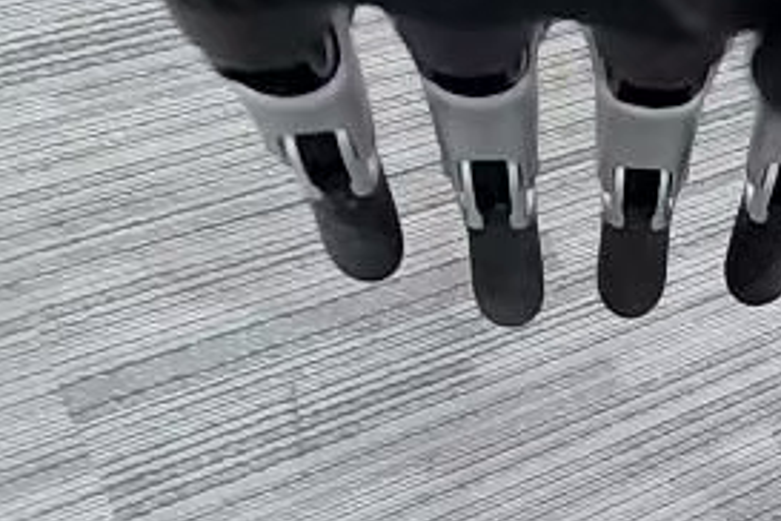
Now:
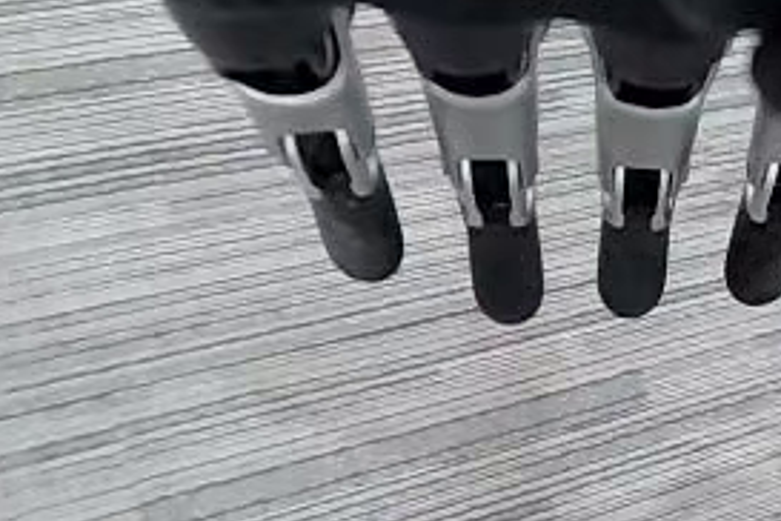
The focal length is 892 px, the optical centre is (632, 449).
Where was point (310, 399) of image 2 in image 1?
[217, 276]
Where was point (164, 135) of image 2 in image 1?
[44, 30]
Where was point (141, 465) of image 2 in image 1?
[57, 349]
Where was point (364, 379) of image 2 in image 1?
[271, 254]
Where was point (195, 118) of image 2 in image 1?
[73, 11]
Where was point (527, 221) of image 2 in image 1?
on the gripper
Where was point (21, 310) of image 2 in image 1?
out of view
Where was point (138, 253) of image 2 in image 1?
[31, 145]
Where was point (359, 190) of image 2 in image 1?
on the gripper
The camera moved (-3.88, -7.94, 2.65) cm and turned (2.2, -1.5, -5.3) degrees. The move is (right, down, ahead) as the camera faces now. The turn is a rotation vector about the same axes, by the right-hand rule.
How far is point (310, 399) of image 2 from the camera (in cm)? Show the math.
Same point in image 1: (217, 276)
Lens distortion: small
Corrected for the turn = (217, 276) rotated by (-2.2, 1.5, 5.3) degrees = (264, 277)
Parallax in y = 277 − 399 = -122 px
Pixels from centre = 277 − 449 = -172 px
Depth = (focal length × move down − pixels from centre × move ahead) / parallax = (892 × (-7.94) − (-172) × 2.65) / (-122) = (-7082.48 − (-455.8)) / (-122) = -6626.68 / (-122) = 54.3 cm
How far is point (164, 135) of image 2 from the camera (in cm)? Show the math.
Same point in image 1: (44, 30)
Lens distortion: small
Corrected for the turn = (44, 30) rotated by (-2.2, 1.5, 5.3) degrees = (125, 28)
Parallax in y = 28 − 135 = -107 px
Pixels from centre = 28 − 449 = -421 px
Depth = (focal length × move down − pixels from centre × move ahead) / parallax = (892 × (-7.94) − (-421) × 2.65) / (-107) = (-7082.48 − (-1115.65)) / (-107) = -5966.83 / (-107) = 55.8 cm
